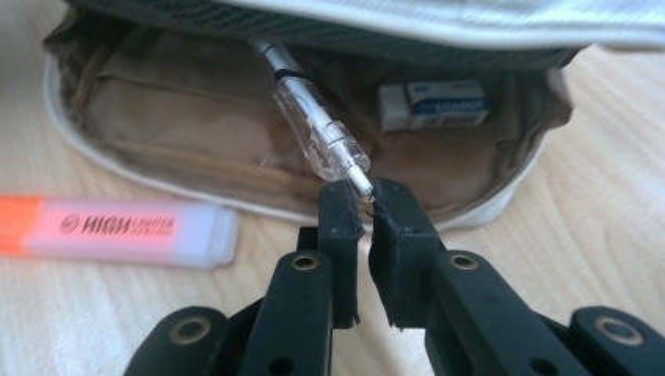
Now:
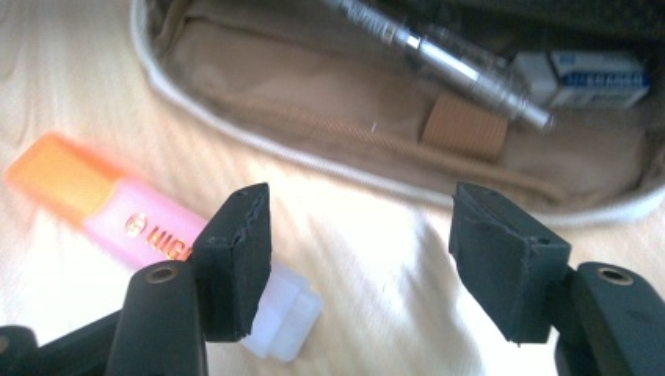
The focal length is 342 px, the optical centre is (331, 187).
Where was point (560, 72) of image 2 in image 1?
[413, 102]
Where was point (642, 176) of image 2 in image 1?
[492, 182]
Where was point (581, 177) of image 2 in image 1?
[439, 190]
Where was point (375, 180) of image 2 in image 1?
[267, 209]
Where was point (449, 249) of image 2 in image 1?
hidden
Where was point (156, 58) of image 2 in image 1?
[68, 118]
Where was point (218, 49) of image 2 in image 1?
[128, 105]
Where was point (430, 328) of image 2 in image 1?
hidden
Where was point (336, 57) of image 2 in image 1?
[232, 102]
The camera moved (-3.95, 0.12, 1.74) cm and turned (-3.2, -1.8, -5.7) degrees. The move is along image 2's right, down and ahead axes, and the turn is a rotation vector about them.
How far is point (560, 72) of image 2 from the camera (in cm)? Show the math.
Same point in image 1: (413, 102)
Lens distortion: small
Without the rotation = (413, 102) rotated by (3.2, 1.8, 5.7) degrees = (435, 90)
Parallax in x = 435 - 560 = -125 px
Pixels from centre = 435 - 331 = 104 px
Depth = (focal length * move right - pixels from centre * move ahead) / parallax = (342 * (-3.95) - 104 * 1.74) / (-125) = (-1350.9 - 180.96) / (-125) = -1531.86 / (-125) = 12.3 cm
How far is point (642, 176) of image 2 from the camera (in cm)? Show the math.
Same point in image 1: (492, 182)
Lens distortion: small
Without the rotation = (492, 182) rotated by (3.2, 1.8, 5.7) degrees = (506, 180)
Parallax in x = 506 - 642 = -136 px
Pixels from centre = 506 - 331 = 175 px
Depth = (focal length * move right - pixels from centre * move ahead) / parallax = (342 * (-3.95) - 175 * 1.74) / (-136) = (-1350.9 - 304.5) / (-136) = -1655.4 / (-136) = 12.2 cm
